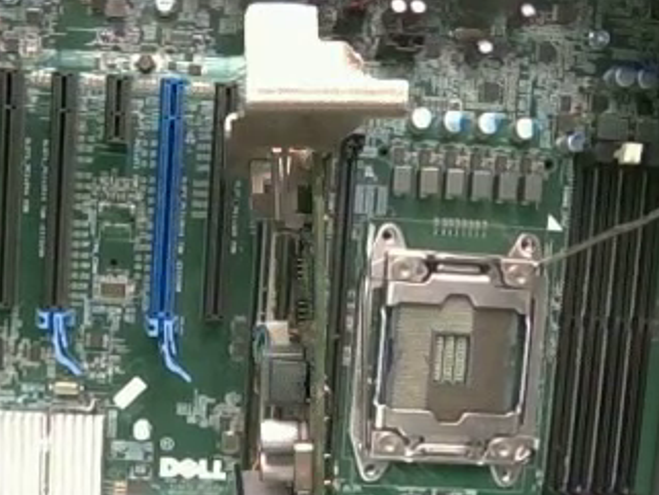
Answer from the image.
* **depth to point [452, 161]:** 32.8cm.
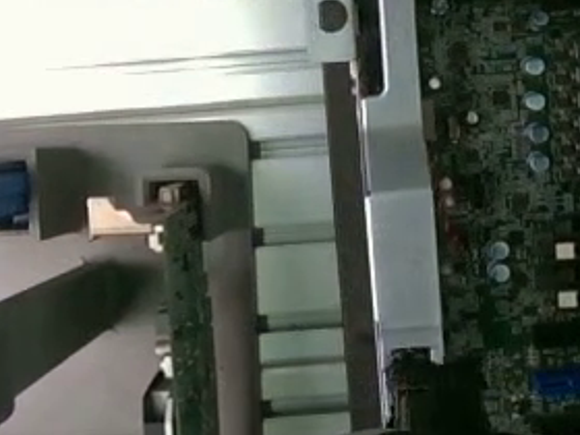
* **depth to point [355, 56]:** 21.4cm.
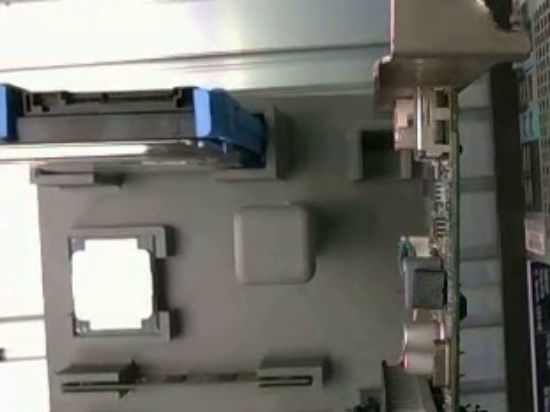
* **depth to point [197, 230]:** 40.6cm.
